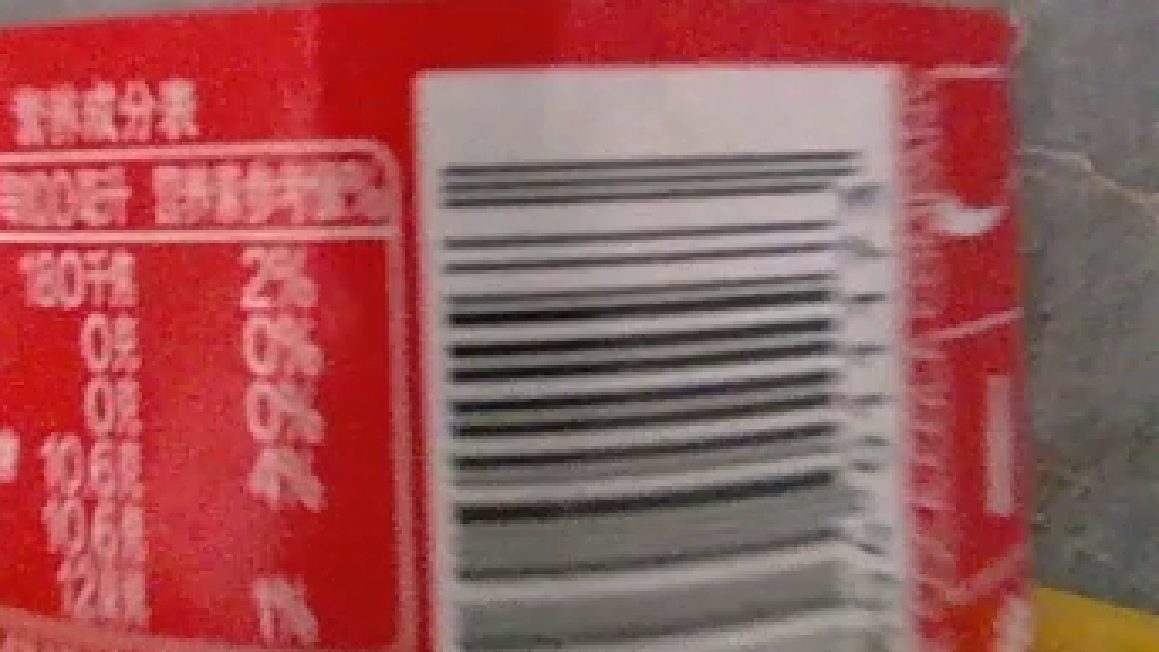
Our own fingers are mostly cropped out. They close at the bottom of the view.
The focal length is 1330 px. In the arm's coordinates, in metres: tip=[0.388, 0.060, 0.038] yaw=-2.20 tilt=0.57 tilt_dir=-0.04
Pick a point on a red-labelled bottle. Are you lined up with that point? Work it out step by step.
Red-labelled bottle: at (434, 366)
Spot straight below the gripper: (434, 647)
Offset right in the image ≈ 0.013 m
Offset up in the image ≈ 0.026 m
Image right, in the arm's axes = (cos(yaw), sin(yaw)) = (cos(-2.20), sin(-2.20)) = (-0.589, -0.808)
Image up, in the arm's axes = (-sin(yaw), cos(yaw)) = (0.808, -0.589)
Move = offset right × image right + offset up × image up = 0.013 × (-0.589, -0.808) + 0.026 × (0.808, -0.589) = (0.013, -0.026) m
Goal = tip + move = (0.388, 0.060) + (0.013, -0.026) = (0.401, 0.034) m
Length of the move = √(0.013² + (-0.026)²) = 0.029 m
Lined up (within 0.02 m)? 0.029 ≥ 0.02, so no
